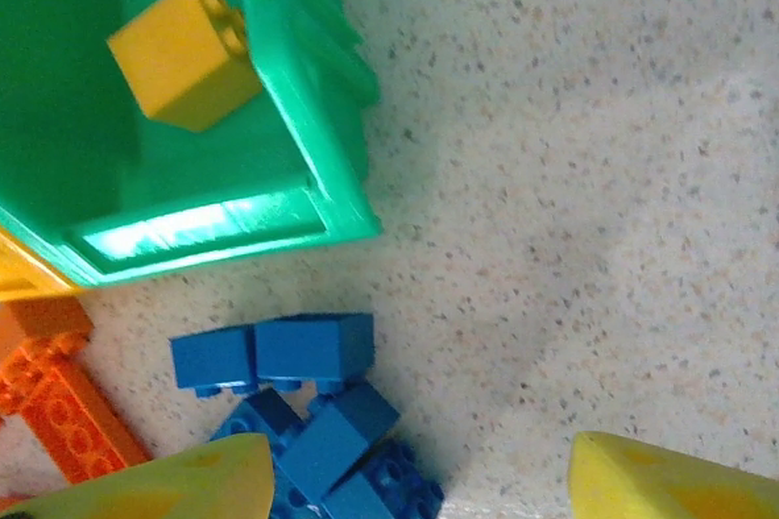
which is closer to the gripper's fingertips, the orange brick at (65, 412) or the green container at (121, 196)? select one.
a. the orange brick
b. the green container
b.
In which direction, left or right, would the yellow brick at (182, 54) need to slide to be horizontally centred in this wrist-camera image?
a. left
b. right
b.
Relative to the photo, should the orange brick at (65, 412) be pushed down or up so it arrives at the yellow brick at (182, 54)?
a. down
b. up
b.
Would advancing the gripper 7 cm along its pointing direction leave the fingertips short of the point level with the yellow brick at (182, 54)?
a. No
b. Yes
b.
